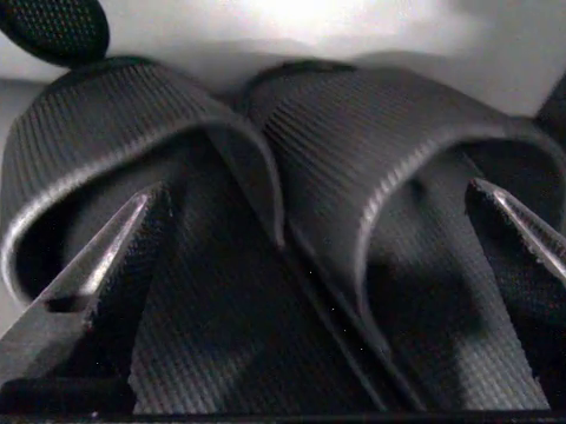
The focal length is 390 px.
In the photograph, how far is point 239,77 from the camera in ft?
0.717

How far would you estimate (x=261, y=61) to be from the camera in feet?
0.690

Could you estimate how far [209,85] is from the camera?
0.223 metres

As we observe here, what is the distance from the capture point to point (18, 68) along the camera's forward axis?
8.33 inches

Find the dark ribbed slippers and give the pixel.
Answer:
(390,153)

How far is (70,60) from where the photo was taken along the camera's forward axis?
0.684 feet

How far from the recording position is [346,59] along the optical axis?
20.8cm

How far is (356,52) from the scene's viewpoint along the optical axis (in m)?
0.204
